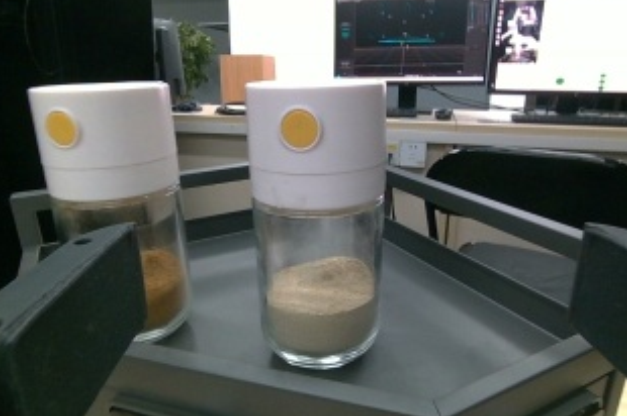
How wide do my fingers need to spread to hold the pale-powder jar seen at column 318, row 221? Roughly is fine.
I'd put it at 0.06 m.
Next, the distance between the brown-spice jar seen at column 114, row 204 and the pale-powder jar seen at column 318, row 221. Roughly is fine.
They're about 0.10 m apart.
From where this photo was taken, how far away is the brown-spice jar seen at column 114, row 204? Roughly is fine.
0.21 m from the camera.
